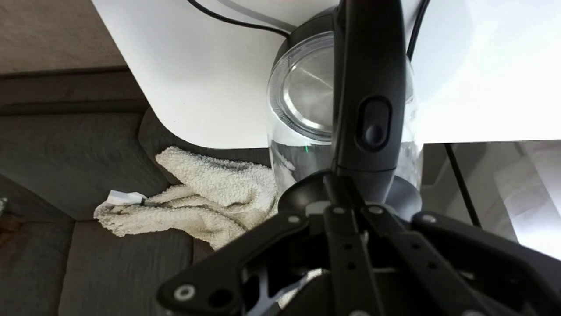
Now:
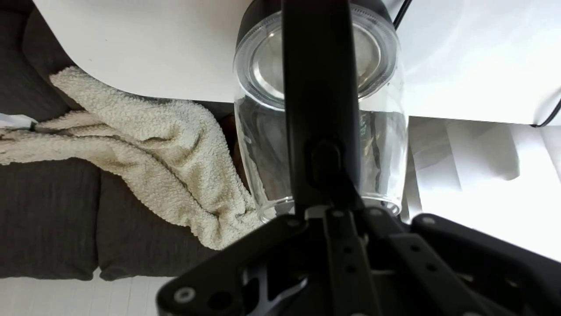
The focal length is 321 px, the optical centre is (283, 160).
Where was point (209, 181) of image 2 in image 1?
hidden
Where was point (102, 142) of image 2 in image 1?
[194, 211]
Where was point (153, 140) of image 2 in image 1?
[234, 205]
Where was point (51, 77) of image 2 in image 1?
[156, 156]
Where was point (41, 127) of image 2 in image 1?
[148, 202]
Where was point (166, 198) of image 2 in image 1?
hidden
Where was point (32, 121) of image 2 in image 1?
[143, 197]
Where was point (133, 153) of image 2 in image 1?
[219, 220]
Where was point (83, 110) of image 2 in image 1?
[180, 184]
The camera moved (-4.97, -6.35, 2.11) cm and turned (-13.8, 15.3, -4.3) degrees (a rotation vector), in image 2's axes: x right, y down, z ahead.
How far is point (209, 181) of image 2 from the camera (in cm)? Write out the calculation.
Same point in image 1: hidden, so can't triangulate
Depth ≈ 105.1 cm
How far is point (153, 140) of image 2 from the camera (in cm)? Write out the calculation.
Same point in image 1: (234, 205)
Lens distortion: small
With the camera's turn undone = (234, 205) rotated by (13.8, -15.3, 4.3) degrees = (140, 120)
Parallax in y = 120 − 140 = -20 px
Pixels from centre = 120 − 160 = -40 px
Depth = (focal length × move down − pixels from centre × move ahead) / parallax = (321 × (-6.35) − (-40) × 2.11) / (-20) = (-2038.35 − (-84.4)) / (-20) = -1953.95 / (-20) = 97.7 cm
